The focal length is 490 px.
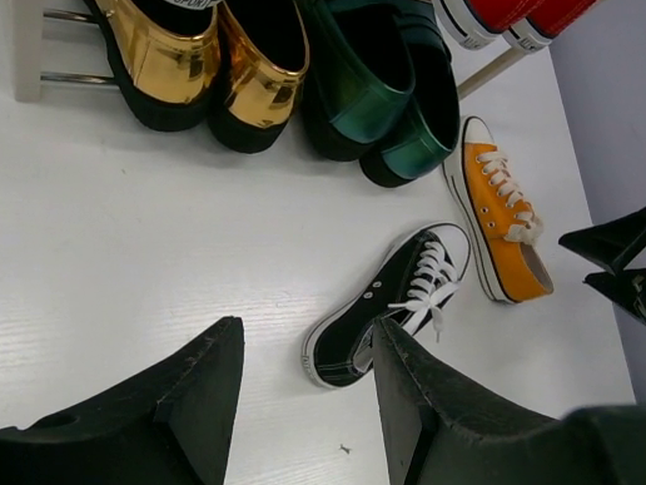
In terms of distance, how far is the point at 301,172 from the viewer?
524 millimetres

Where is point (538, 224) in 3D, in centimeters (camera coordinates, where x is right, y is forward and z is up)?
(26.8, 60.4, 2.1)

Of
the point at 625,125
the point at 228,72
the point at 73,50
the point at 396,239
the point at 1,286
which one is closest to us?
the point at 1,286

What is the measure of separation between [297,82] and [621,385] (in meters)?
0.669

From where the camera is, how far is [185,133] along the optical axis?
1.537 ft

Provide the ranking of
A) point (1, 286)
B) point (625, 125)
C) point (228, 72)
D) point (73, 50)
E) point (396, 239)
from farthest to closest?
point (625, 125) → point (396, 239) → point (73, 50) → point (228, 72) → point (1, 286)

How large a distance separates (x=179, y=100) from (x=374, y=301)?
0.803ft

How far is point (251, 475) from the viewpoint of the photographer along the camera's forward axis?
40.7 centimetres

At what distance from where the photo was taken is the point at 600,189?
2.749 ft

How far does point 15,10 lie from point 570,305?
71.8 cm

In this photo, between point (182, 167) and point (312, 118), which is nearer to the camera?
point (182, 167)

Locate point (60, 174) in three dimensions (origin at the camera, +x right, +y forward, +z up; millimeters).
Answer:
(-213, 401, 55)

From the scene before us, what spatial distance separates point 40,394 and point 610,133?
0.890m

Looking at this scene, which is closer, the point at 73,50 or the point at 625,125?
the point at 73,50

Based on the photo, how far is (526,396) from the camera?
604 mm

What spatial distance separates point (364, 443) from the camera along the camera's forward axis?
47.1 cm

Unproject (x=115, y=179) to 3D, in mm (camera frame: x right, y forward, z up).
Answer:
(-177, 422, 53)

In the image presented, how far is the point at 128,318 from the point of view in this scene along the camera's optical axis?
1.294ft

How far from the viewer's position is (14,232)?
1.217 feet

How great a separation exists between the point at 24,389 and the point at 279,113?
0.288 m

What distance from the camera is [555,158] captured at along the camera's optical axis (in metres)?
0.788

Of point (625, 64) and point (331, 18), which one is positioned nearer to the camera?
point (331, 18)

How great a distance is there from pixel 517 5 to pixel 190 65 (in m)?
0.244
